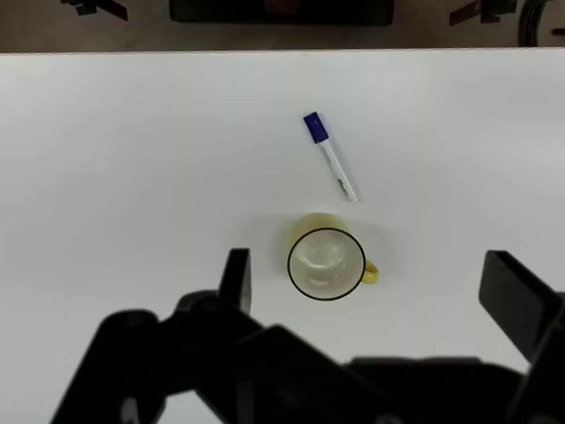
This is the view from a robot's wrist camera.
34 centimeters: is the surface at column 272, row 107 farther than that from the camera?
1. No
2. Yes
2. Yes
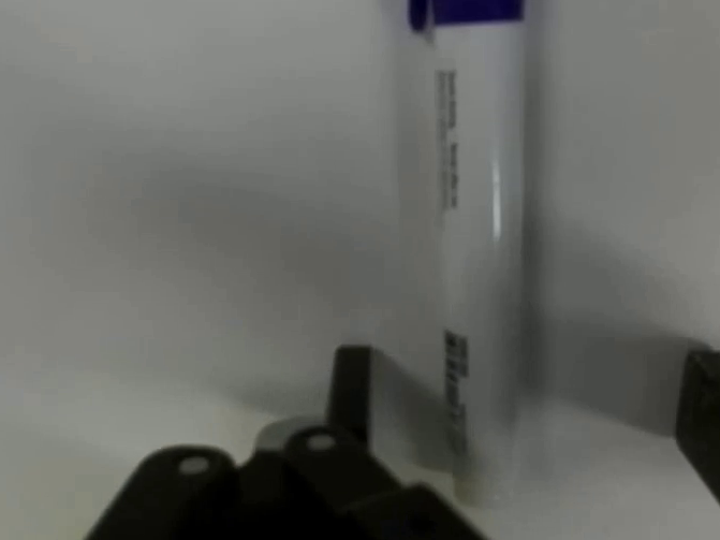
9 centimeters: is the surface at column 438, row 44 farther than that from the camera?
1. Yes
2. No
1. Yes
